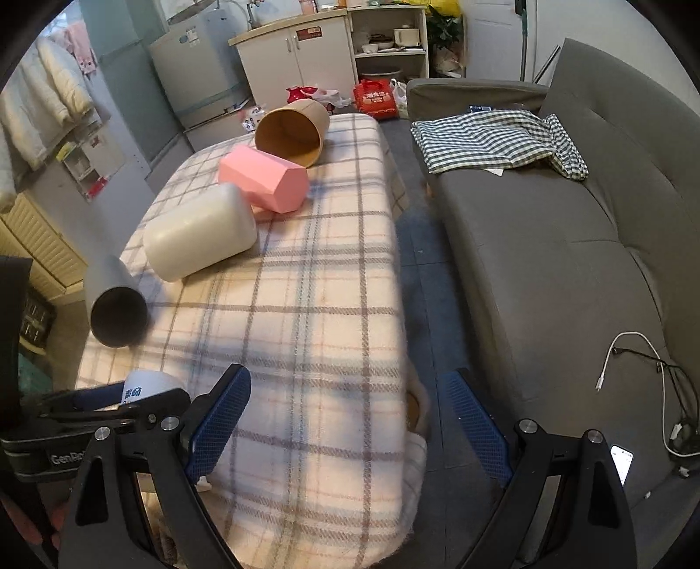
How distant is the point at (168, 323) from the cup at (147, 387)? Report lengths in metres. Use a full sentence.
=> The point at (168, 323) lies at a distance from the cup at (147, 387) of about 0.105 metres.
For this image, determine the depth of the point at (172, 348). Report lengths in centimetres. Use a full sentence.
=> The point at (172, 348) appears at a camera distance of 21.0 centimetres.
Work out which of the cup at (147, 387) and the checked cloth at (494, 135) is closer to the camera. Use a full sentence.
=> Of the cup at (147, 387) and the checked cloth at (494, 135), the one in front from the camera's view is the cup.
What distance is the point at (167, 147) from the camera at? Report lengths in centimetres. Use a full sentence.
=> The camera is separated from the point at (167, 147) by 133.5 centimetres.
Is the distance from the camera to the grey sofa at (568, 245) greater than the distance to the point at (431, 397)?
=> no
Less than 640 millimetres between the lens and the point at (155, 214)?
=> yes
